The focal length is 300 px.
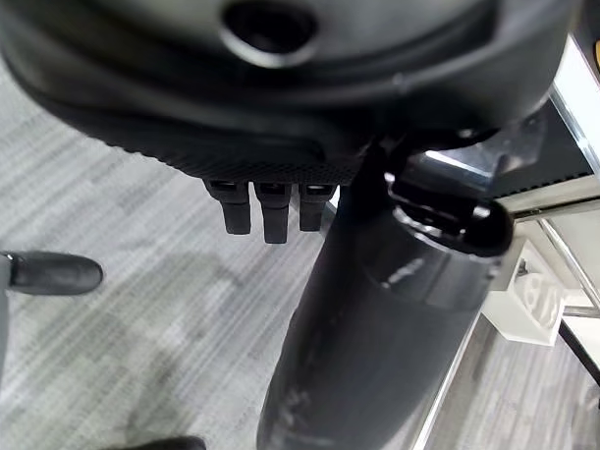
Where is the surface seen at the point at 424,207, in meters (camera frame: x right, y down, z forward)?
(0.027, -0.004, 0.064)

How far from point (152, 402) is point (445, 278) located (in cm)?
67.3

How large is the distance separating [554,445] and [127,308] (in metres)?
1.474

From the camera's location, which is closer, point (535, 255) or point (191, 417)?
point (191, 417)

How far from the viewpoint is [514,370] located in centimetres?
97.4

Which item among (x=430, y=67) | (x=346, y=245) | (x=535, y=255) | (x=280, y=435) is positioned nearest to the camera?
(x=430, y=67)

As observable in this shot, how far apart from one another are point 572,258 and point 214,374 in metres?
1.063

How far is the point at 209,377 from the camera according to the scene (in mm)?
606

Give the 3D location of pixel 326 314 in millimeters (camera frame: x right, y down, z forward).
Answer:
(7, 24, 78)

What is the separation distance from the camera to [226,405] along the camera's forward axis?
2.004ft

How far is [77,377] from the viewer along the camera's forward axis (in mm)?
526

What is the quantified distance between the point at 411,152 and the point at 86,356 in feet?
2.200

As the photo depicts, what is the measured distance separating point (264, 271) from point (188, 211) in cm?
20.9

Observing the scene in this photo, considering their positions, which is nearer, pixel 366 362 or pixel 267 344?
pixel 366 362

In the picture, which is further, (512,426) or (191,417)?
(512,426)

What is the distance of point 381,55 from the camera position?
4.9cm

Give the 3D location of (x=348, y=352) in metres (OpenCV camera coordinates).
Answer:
(0.012, 0.033, 0.075)

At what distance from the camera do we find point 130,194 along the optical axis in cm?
60.3

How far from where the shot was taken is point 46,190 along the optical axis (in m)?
0.557

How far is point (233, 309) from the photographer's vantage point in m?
0.643

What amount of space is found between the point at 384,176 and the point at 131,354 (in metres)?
0.649

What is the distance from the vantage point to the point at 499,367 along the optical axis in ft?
3.105

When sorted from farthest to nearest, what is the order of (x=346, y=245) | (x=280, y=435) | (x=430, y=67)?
(x=280, y=435) > (x=346, y=245) > (x=430, y=67)
